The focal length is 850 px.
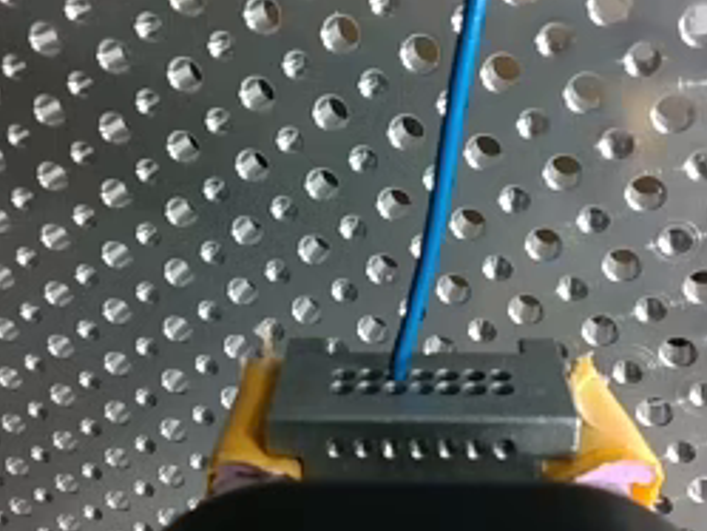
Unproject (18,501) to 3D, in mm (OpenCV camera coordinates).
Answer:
(-125, 89, 332)

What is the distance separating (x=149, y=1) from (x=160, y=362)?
4.41 inches

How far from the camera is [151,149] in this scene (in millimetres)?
239

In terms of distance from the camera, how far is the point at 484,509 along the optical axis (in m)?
0.079

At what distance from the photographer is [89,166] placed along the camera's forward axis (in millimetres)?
248

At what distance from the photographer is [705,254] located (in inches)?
8.02

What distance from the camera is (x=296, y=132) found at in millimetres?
224

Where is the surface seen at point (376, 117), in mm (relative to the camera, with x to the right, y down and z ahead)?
(6, -37, 215)

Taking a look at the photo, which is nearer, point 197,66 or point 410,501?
point 410,501

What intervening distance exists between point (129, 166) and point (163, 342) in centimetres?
5.8

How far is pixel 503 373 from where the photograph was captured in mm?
122

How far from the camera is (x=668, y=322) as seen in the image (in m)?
0.215

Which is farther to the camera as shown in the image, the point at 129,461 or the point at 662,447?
the point at 129,461

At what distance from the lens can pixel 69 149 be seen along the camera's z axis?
24.8 cm

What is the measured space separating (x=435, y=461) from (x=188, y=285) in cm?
15.6

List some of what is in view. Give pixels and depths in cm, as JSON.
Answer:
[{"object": "dark grey rectangular connector", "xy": [424, 407], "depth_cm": 11.5}]

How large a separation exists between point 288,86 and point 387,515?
156mm

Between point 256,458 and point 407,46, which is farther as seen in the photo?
point 407,46
